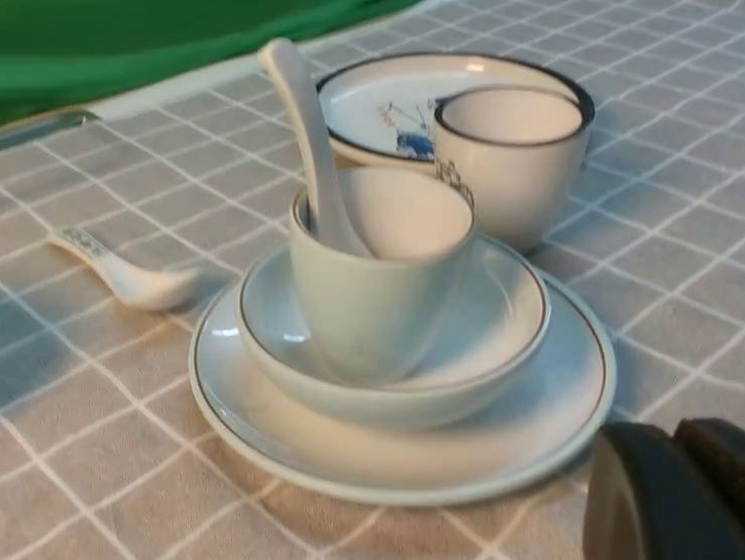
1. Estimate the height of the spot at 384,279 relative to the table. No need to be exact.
Measured up from the table, the spot at 384,279 is at 3 inches.
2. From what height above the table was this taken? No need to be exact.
The camera is 11 inches above the table.
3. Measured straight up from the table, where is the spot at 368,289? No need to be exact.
Relative to the table, the height of the spot at 368,289 is 3 inches.
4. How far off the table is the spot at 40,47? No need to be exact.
Measured up from the table, the spot at 40,47 is at 2 inches.
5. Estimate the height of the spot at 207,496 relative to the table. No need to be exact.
Measured up from the table, the spot at 207,496 is at 0 inches.
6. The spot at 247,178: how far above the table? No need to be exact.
The spot at 247,178 is 0 inches above the table.
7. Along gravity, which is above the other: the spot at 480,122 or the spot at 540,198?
The one that's higher is the spot at 480,122.
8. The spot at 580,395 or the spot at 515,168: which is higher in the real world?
The one that's higher is the spot at 515,168.
